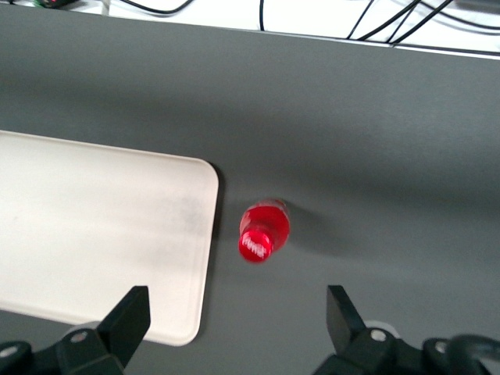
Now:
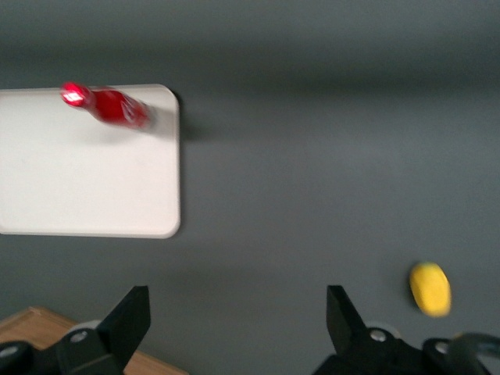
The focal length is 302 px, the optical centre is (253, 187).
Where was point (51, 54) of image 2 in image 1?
[70, 94]
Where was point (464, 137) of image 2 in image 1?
out of view
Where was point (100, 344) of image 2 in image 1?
on the gripper
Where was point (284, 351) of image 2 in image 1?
out of view
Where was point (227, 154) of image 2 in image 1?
[272, 259]
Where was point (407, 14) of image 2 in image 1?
out of view
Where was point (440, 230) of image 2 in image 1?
out of view
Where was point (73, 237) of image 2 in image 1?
[62, 323]
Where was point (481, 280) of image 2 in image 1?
out of view
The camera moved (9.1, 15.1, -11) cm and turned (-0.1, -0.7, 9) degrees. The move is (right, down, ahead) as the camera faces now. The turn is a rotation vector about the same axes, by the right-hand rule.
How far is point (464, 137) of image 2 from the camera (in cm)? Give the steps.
Match in image 1: out of view, so can't triangulate
Depth by eye ~ 48.8 cm
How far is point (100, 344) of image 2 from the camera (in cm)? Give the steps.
Match in image 1: it moves with the camera, so can't triangulate
Depth by eye ~ 10.2 cm
